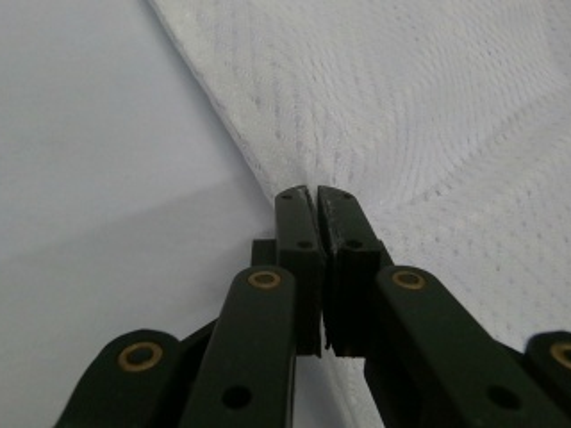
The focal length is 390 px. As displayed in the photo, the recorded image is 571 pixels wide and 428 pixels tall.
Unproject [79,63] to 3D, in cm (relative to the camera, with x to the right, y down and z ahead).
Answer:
(-6.4, -4.7, 11.7)

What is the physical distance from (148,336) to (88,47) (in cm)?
10.1

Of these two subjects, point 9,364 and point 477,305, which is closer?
point 9,364

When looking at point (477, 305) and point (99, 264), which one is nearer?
point (99, 264)

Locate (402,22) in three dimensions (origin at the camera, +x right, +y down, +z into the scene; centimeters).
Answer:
(5.5, -9.1, 18.4)

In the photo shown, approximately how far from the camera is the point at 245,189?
123 mm

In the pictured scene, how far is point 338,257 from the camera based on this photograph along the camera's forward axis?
0.082 meters

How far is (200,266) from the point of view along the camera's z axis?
11.0 cm

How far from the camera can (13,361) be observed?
0.087 metres

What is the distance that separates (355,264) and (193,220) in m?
0.053

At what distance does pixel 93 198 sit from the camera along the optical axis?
0.345ft

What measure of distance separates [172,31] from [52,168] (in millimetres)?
61

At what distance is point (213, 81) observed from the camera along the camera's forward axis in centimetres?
11.9

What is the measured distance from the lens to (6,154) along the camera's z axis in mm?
101

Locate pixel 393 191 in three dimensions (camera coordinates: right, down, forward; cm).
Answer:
(4.0, -0.8, 14.6)

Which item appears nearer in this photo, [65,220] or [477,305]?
[65,220]

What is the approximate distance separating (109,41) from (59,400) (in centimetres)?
10.6

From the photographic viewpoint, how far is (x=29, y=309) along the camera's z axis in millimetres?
91

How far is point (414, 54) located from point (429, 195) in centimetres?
7.1

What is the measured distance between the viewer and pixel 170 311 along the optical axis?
103 millimetres
